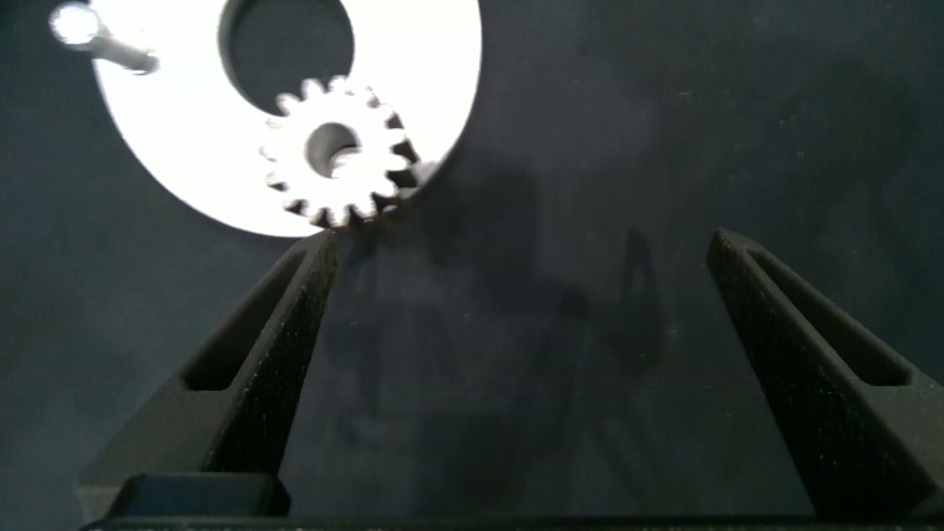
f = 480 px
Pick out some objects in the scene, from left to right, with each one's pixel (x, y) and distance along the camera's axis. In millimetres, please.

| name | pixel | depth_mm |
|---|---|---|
| metal peg | [74, 24] | 146 |
| white gear | [331, 154] | 160 |

